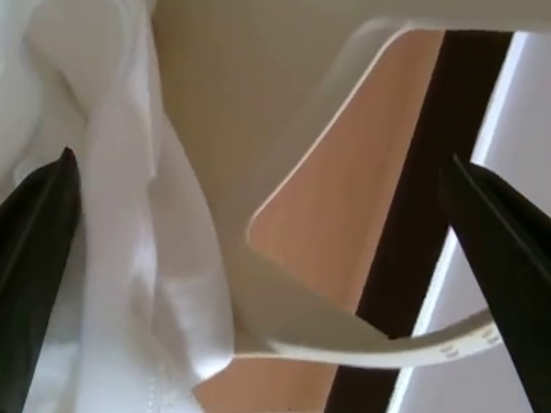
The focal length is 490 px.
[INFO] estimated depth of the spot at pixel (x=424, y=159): 597 mm.
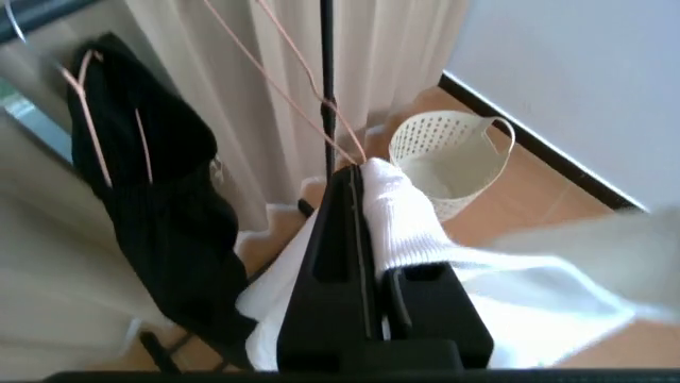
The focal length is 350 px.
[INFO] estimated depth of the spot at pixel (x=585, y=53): 1162 mm.
